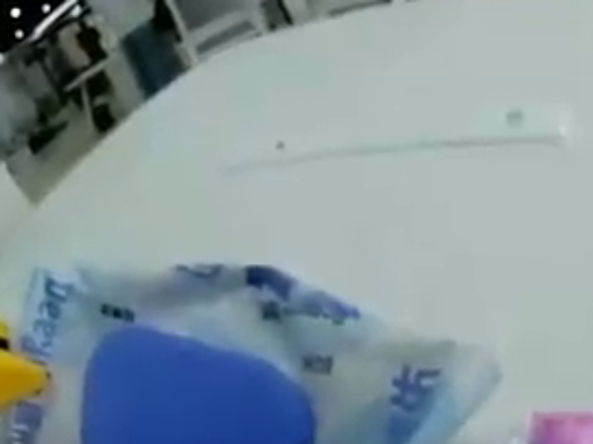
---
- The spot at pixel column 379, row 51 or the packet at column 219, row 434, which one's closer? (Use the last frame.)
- the packet at column 219, row 434
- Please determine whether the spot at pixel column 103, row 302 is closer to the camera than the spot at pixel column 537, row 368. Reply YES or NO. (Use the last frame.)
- NO
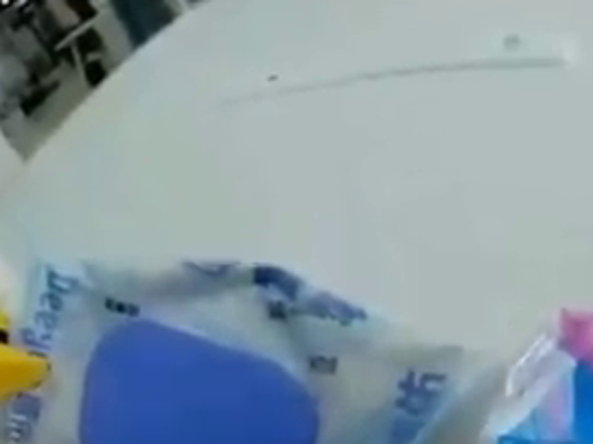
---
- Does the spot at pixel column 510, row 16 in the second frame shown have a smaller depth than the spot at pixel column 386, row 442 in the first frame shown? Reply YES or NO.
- NO
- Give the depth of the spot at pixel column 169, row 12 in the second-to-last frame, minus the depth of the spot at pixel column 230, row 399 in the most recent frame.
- 2431mm
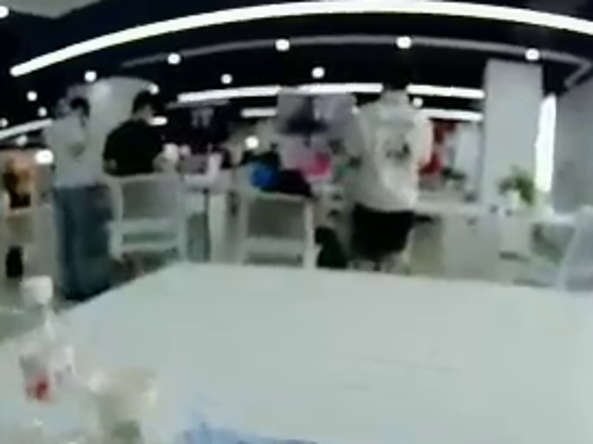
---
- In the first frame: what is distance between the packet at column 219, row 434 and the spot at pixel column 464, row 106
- 310mm
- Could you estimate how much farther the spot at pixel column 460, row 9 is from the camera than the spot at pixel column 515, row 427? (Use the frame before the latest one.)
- 282mm
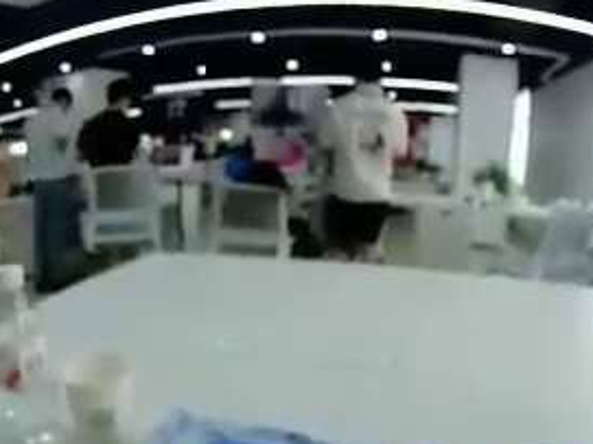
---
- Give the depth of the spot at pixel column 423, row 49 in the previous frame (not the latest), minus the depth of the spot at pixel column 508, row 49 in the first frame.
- 5044mm
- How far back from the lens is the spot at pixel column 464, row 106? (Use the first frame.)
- 351mm
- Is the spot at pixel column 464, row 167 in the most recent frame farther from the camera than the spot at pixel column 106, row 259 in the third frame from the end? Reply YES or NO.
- YES
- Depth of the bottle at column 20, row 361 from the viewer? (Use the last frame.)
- 355mm
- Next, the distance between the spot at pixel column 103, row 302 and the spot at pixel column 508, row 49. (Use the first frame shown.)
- 446mm
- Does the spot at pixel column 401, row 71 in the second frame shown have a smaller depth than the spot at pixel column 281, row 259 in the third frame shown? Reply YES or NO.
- YES
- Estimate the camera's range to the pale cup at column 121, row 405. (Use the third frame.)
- 369mm
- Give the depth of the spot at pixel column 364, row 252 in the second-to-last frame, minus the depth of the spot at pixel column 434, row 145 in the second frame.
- 2645mm
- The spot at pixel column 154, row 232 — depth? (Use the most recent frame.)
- 3036mm
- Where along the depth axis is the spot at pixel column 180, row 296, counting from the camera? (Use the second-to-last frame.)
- 978mm
